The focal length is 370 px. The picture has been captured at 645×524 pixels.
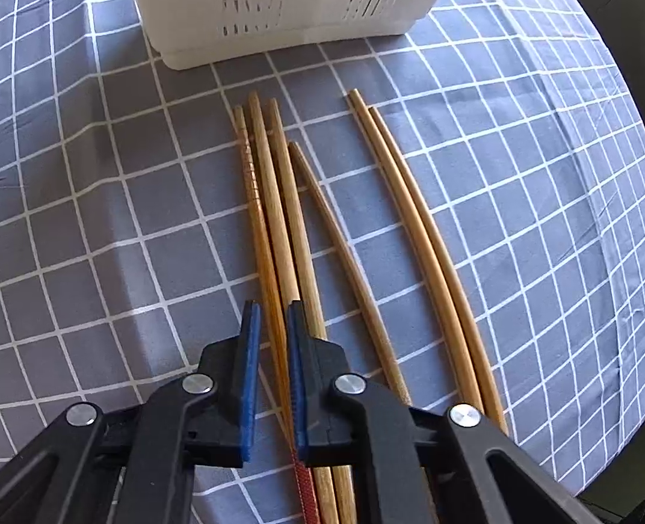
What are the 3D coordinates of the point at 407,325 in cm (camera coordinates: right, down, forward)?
(3.7, 2.8, 15.6)

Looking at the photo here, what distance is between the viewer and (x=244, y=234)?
0.473ft

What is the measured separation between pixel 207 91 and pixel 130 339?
0.112m

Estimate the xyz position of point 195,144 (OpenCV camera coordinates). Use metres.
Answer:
(-0.053, -0.049, 0.142)

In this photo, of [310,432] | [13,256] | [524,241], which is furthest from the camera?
[524,241]

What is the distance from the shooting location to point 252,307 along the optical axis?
0.116 m

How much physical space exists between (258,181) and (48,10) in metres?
0.166

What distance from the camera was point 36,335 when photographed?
12.2 centimetres

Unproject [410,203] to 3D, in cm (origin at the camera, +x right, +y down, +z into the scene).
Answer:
(3.8, -2.5, 15.6)

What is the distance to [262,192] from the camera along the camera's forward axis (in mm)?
147

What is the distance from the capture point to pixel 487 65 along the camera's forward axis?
180mm

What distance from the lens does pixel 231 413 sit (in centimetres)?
7.6

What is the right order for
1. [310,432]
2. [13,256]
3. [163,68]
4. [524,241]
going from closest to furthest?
1. [310,432]
2. [13,256]
3. [163,68]
4. [524,241]

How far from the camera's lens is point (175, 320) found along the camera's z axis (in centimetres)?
13.6

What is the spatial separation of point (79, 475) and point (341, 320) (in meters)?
0.114

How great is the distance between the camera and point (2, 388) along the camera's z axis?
11.5cm

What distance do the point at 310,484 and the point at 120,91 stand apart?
19.3cm

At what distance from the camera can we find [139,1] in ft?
0.307

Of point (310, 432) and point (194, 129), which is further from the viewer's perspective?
point (194, 129)

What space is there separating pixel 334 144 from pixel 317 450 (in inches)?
4.85

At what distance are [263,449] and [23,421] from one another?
0.366 feet

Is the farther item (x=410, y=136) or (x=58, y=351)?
(x=410, y=136)

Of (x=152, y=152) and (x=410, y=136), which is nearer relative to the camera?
(x=152, y=152)
